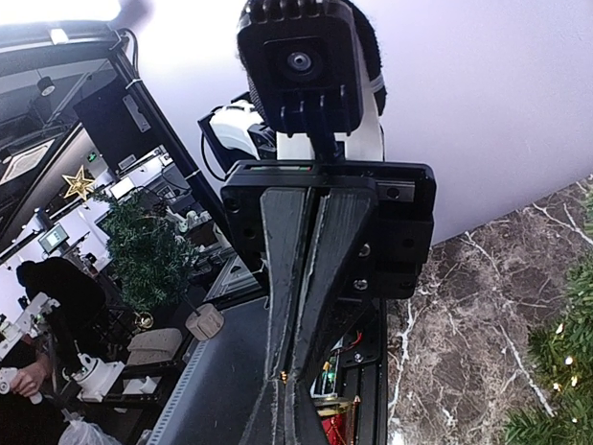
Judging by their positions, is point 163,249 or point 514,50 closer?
point 514,50

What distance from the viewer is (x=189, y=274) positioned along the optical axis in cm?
76.2

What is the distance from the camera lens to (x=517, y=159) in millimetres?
569

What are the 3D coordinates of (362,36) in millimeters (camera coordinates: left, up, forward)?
(-23, 63, 98)

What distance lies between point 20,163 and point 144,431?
5.012m

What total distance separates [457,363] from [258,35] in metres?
0.456

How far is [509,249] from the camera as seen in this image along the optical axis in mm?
503

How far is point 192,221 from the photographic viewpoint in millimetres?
1239

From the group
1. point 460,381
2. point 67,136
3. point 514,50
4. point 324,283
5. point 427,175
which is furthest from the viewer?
point 67,136

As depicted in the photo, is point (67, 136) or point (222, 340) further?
point (67, 136)

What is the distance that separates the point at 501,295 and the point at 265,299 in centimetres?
55.4

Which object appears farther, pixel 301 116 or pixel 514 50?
pixel 514 50

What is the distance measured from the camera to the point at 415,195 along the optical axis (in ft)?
0.476

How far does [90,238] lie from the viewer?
3.076m

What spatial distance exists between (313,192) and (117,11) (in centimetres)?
67.0

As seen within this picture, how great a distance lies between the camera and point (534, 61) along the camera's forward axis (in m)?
0.476

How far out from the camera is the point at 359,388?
44.6 centimetres

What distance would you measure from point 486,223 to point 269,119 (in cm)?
62.7

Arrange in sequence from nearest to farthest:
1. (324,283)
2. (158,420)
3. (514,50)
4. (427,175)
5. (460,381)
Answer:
(324,283) < (427,175) < (460,381) < (514,50) < (158,420)

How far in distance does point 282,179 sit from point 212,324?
0.733 metres

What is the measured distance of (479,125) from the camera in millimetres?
558

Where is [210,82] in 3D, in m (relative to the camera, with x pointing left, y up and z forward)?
(0.174, 0.285, 0.614)

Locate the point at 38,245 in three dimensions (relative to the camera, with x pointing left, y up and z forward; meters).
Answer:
(2.604, -0.232, 2.606)
